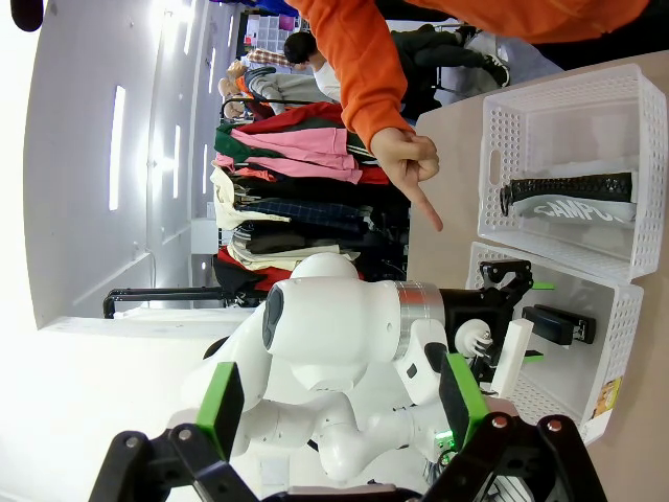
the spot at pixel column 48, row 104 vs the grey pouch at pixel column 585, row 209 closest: the grey pouch at pixel column 585, row 209
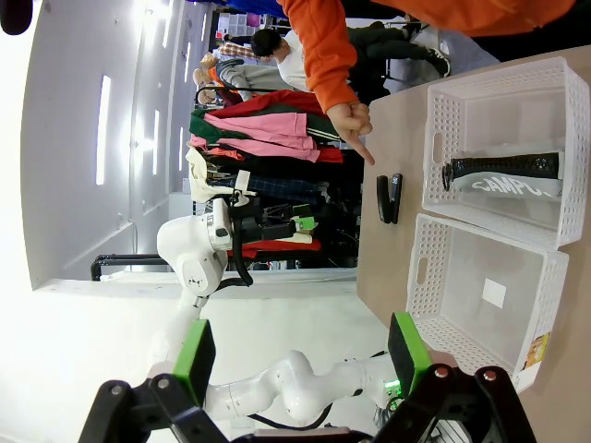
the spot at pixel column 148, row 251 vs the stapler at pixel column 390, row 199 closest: the stapler at pixel column 390, row 199
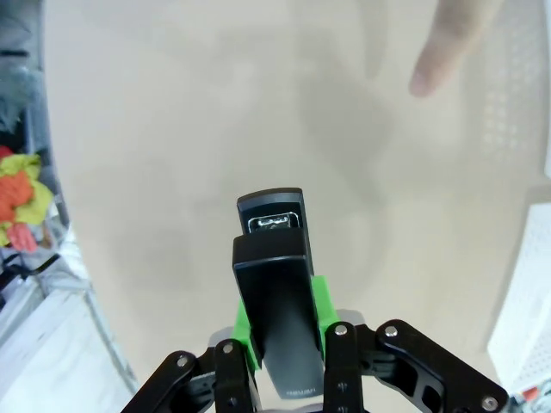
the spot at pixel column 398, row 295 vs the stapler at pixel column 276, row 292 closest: the stapler at pixel column 276, row 292
